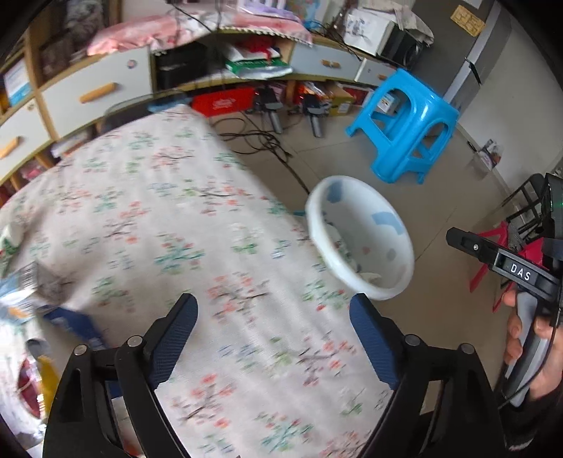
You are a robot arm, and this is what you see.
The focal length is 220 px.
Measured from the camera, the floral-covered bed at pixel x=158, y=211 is 218 mm away.
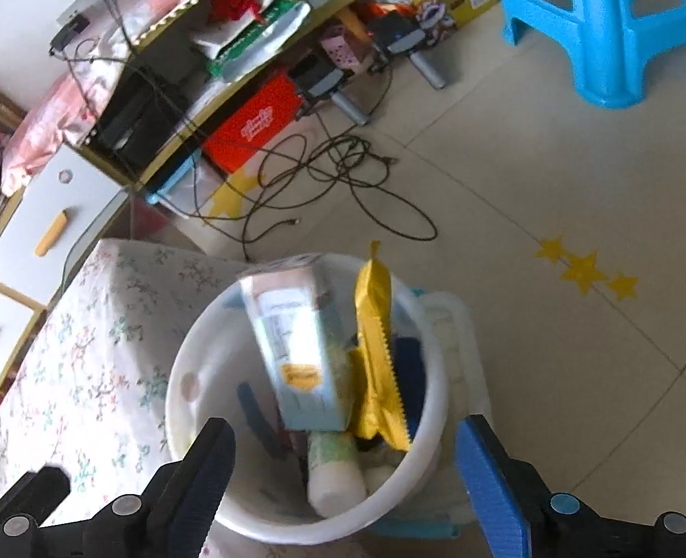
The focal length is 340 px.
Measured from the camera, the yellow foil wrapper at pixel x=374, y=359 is 221 mm away.
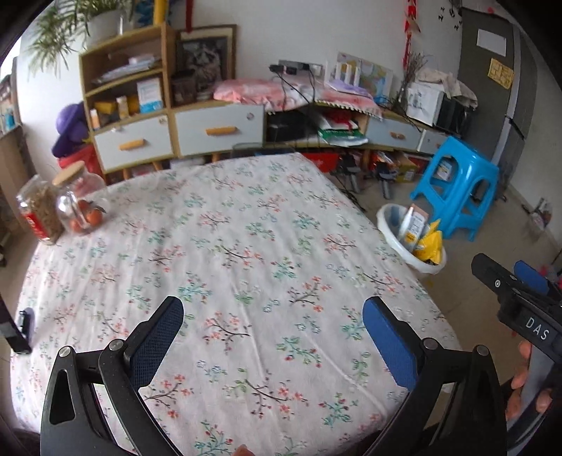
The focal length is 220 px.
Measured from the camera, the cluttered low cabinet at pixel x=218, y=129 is 799 mm away.
